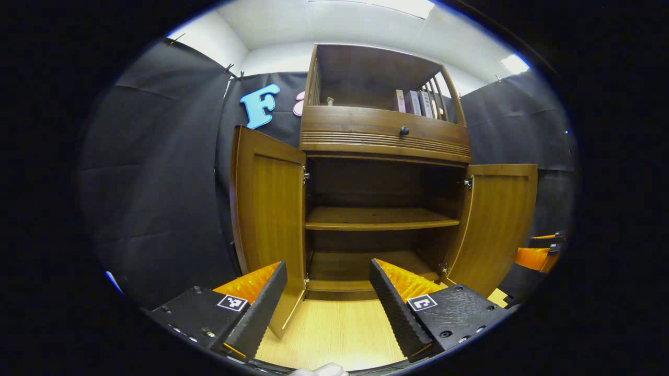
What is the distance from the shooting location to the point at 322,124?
0.427m

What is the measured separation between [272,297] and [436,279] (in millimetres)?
713

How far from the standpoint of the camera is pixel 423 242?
0.740 metres

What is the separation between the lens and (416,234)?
2.718 ft

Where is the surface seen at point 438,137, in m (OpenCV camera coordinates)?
(0.334, -0.190, 0.425)

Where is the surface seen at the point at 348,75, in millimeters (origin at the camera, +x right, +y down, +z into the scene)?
(87, -678, 673)

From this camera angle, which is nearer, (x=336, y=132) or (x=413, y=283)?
(x=413, y=283)

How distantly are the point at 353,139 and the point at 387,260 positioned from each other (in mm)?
658

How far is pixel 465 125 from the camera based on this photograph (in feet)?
1.400

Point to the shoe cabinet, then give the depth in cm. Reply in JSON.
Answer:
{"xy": [385, 141], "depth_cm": 42.9}

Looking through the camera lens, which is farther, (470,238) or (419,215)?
(419,215)

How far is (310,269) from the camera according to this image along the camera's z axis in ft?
2.077

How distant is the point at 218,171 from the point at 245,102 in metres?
0.531

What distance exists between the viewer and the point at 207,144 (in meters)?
0.700

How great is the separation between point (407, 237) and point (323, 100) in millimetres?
974

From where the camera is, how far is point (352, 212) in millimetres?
646

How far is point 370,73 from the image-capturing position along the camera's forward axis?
2.073ft

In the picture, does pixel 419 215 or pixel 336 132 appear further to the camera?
pixel 419 215
